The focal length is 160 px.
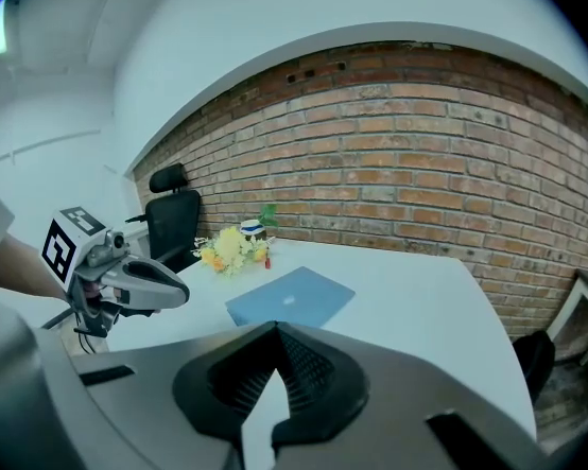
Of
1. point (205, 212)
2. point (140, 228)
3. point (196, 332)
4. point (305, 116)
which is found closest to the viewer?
point (196, 332)

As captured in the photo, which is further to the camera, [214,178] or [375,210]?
[214,178]

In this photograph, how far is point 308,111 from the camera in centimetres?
52.9

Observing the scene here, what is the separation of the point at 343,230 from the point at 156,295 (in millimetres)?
608

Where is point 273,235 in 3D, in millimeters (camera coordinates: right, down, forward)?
(-102, -1, 788)

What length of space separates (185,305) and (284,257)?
0.983 feet

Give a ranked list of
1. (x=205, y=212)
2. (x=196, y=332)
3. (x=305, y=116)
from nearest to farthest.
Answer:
(x=196, y=332)
(x=305, y=116)
(x=205, y=212)

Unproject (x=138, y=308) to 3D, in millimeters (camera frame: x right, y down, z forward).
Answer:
(-174, 81, 122)

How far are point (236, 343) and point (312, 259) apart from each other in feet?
1.301

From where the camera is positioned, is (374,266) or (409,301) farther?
(374,266)

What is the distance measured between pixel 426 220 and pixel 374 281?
0.346 m

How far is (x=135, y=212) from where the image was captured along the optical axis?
158.4 centimetres

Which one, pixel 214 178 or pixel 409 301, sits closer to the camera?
pixel 409 301

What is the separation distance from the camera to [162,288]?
0.146 meters

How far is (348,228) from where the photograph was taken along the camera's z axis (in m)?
0.614

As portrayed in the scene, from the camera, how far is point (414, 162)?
1.447 ft

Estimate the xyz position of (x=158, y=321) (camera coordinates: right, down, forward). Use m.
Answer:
(-0.282, 0.182, 0.242)

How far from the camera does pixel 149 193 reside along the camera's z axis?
1.400 m

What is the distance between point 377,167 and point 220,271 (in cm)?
60.4

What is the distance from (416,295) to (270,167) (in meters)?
0.679

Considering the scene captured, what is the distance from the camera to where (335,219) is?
625mm

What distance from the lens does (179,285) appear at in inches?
6.62

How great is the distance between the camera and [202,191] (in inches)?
36.73
